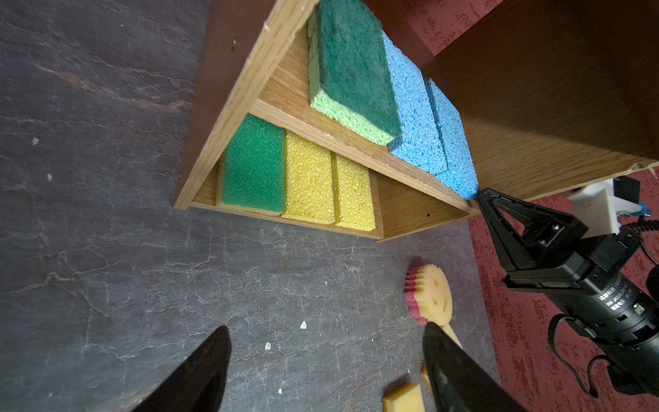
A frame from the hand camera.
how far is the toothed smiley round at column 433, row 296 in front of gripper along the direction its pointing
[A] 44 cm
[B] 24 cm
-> B
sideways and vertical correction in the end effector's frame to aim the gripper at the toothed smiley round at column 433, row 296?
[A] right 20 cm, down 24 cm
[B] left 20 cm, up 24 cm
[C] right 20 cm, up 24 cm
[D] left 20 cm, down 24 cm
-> A
